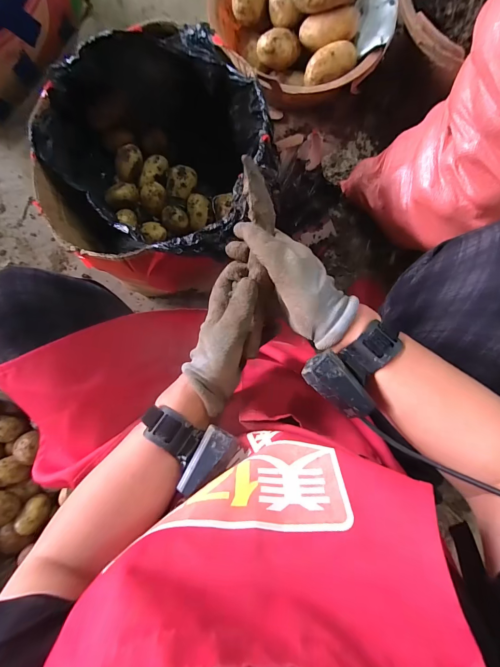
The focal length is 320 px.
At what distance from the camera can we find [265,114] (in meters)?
0.540

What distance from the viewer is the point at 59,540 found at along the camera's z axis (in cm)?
28.2

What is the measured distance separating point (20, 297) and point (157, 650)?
1.157 ft

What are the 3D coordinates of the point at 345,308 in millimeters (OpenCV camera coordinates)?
(92, -24, 310)

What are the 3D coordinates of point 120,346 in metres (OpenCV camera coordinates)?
(-0.158, 0.016, 0.396)

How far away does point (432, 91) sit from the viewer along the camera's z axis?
27.67 inches

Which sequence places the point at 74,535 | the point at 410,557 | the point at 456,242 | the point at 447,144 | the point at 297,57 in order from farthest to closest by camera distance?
the point at 297,57 > the point at 447,144 > the point at 456,242 > the point at 74,535 > the point at 410,557

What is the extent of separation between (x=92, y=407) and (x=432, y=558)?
13.94 inches

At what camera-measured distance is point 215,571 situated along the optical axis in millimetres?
194

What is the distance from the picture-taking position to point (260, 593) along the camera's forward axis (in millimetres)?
185

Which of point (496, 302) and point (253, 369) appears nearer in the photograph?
point (496, 302)

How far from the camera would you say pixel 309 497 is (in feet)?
0.810

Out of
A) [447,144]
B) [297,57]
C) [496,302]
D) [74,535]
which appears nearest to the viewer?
[74,535]

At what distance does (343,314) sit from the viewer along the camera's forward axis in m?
0.309

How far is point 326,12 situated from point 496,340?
29.06 inches

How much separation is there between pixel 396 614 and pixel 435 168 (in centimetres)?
63.4

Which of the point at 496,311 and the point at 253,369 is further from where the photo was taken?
the point at 253,369

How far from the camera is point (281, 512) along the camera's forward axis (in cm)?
23.6

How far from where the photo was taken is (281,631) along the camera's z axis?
0.160 meters

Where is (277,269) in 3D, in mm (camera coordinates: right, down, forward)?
(26, -61, 309)

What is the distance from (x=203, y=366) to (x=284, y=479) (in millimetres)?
134

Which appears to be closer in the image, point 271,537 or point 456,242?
point 271,537

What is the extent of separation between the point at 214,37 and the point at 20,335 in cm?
58.2
